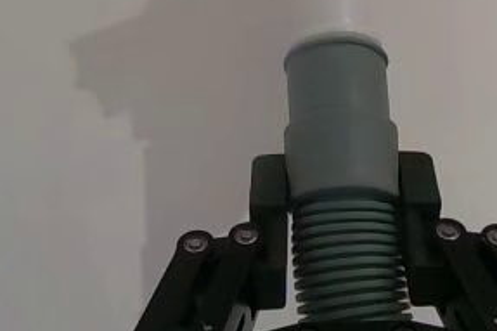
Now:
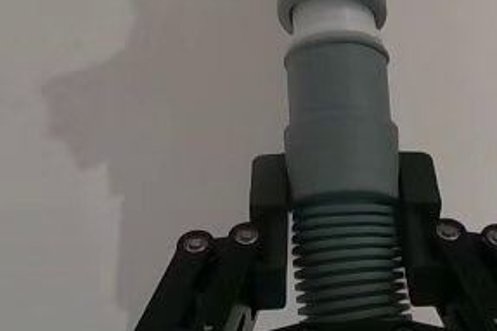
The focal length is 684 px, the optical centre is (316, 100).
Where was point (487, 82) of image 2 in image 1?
[486, 36]
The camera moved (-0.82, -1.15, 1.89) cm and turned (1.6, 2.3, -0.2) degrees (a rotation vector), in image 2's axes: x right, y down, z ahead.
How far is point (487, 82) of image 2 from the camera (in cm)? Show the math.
In image 1: (486, 36)
Lens distortion: small
Corrected for the turn = (486, 36) rotated by (-1.6, -2.3, 0.2) degrees = (457, 56)
Disparity in x = 457 - 487 = -30 px
Pixels from centre = 457 - 316 = 141 px
Depth = (focal length × move right - pixels from centre × move ahead) / disparity = (684 × (-0.82) - 141 × 1.89) / (-30) = (-560.88 - 266.49) / (-30) = -827.37 / (-30) = 27.6 cm
